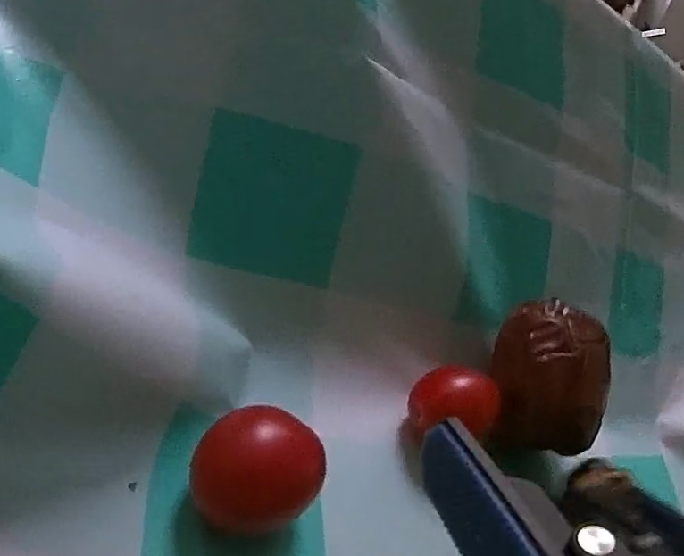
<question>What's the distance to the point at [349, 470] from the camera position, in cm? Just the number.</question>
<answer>18.0</answer>
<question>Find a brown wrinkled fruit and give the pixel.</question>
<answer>[549, 374]</answer>
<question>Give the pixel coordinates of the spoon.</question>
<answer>not in this picture</answer>
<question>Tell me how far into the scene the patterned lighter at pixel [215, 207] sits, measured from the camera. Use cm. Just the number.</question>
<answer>not found</answer>
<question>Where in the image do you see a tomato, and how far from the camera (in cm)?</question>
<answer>[257, 470], 13.4 centimeters</answer>
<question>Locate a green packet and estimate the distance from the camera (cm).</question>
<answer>not in view</answer>
